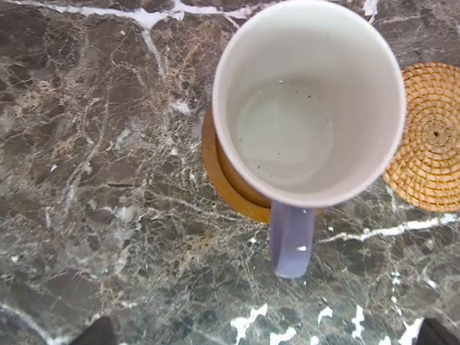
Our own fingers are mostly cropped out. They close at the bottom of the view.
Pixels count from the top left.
The brown wooden coaster @ [248, 203] lies roughly 123mm from the fingertips.
In the gripper's forward direction, the gap from the tips to the orange woven coaster @ [444, 170] measures 142mm.
The left/right gap between the gripper fingers and the orange woven coaster @ [444, 170] measures 138mm right.
